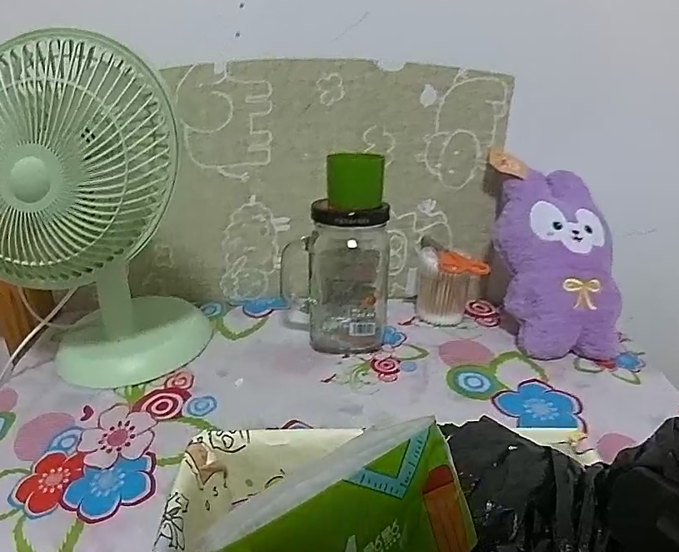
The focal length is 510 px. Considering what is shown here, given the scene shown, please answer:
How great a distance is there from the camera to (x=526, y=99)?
1.805 ft

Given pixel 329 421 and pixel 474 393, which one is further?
pixel 474 393

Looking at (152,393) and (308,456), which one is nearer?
(308,456)

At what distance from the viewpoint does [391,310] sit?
1.935 ft

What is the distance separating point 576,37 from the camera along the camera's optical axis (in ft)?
1.710

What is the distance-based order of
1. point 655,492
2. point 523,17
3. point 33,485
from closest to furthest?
point 655,492 → point 33,485 → point 523,17

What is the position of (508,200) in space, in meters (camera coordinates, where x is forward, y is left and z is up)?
(0.551, -0.184, 0.091)

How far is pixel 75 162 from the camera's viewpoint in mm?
334

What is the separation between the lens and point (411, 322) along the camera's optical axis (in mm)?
560

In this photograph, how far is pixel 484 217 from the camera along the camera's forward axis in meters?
0.599

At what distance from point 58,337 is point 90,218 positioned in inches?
10.09

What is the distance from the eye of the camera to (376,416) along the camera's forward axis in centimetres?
40.2

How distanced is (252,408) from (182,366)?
0.344ft

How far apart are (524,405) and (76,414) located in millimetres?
397

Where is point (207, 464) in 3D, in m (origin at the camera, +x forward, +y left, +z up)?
(0.217, 0.062, -0.083)

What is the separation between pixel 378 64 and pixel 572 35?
0.232m

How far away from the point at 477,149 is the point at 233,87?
0.917 ft

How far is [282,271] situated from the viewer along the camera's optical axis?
2.014 ft

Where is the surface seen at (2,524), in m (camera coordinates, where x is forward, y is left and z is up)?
(0.277, 0.248, -0.155)

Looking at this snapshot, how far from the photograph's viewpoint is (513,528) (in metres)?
0.108

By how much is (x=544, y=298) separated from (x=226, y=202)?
362 millimetres

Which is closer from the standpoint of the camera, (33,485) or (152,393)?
(33,485)

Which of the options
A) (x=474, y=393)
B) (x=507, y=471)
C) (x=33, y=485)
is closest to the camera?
(x=507, y=471)
